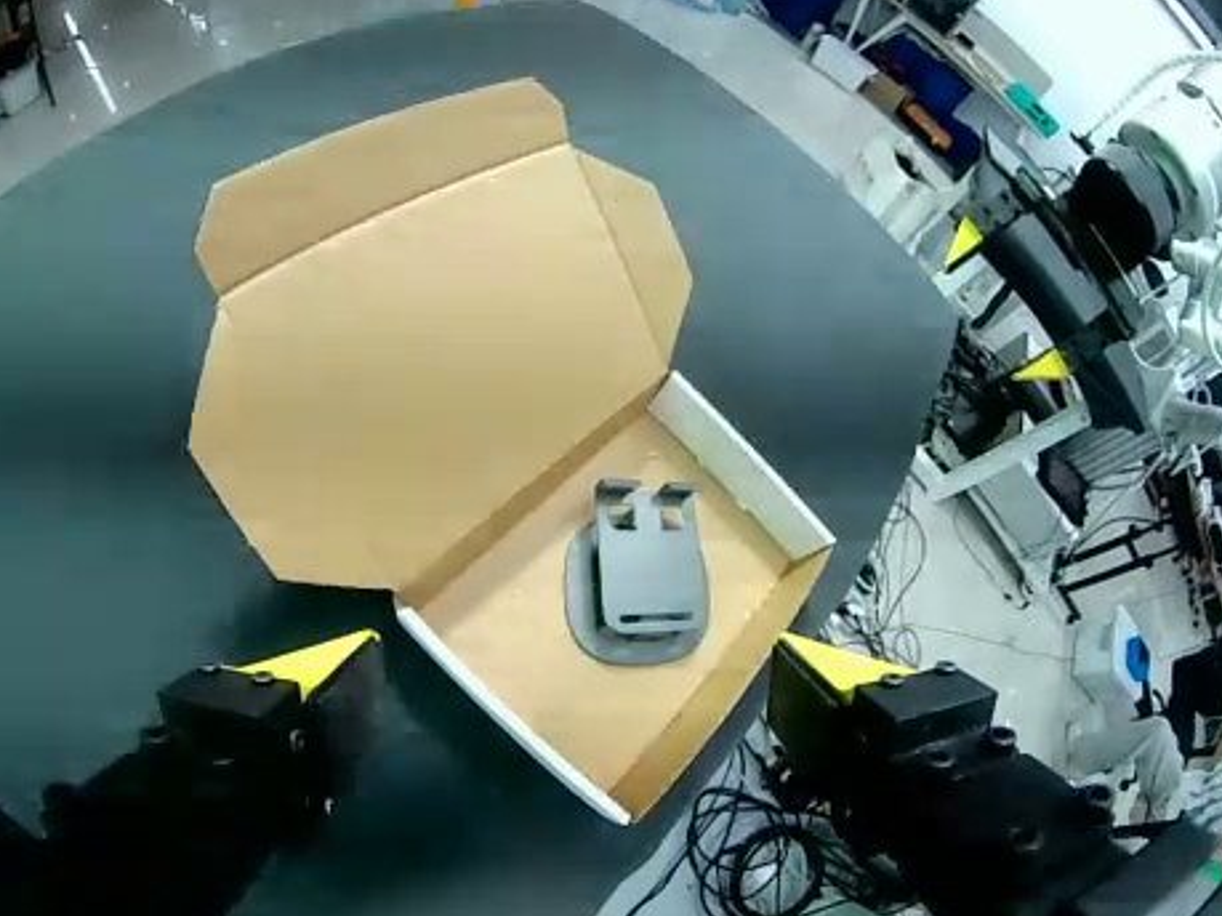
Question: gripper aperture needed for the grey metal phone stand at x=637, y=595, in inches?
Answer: Around 2.9 in

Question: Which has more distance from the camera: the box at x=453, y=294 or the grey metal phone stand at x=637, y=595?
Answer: The grey metal phone stand

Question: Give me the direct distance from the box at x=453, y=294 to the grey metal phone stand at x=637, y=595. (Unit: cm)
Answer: Around 16.6 cm

